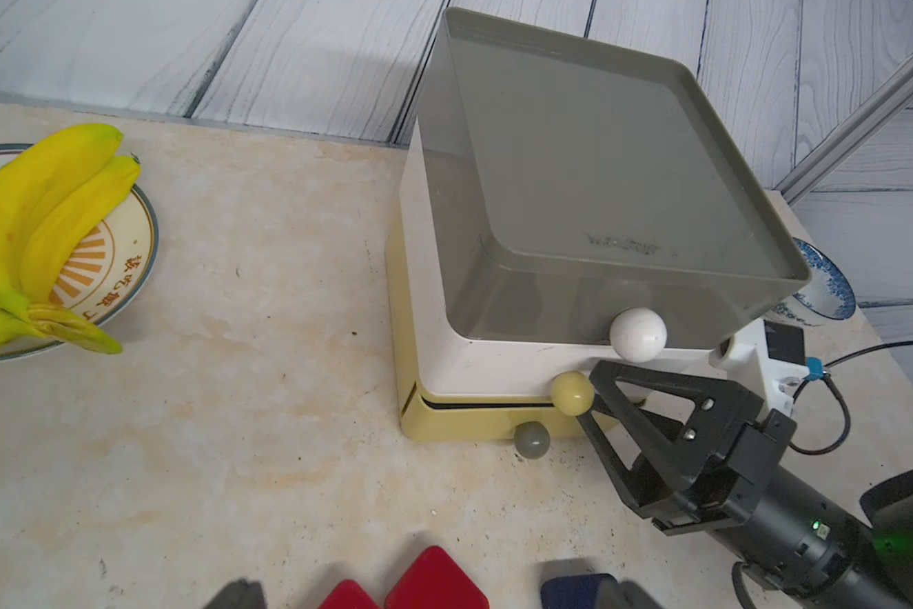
How far apart sideways are the gripper tips and the white knob near x=638, y=334, and in what direction? Give it in mm. Use signs: + is right.
119

What's the along-axis gap between the gripper tips and the white knob near x=638, y=334? Give it in mm.
159

